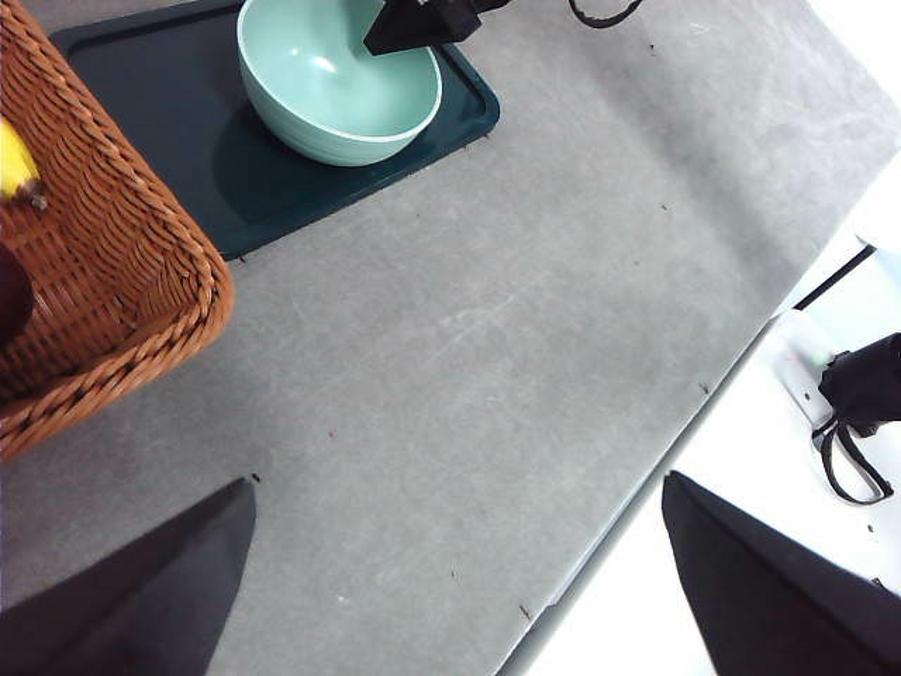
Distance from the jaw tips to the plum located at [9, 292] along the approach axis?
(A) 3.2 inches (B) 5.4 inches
B
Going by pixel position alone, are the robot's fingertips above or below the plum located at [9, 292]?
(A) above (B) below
B
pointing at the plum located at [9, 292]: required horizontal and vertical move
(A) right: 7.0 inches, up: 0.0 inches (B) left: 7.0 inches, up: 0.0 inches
B
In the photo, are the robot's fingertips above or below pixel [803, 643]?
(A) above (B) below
A
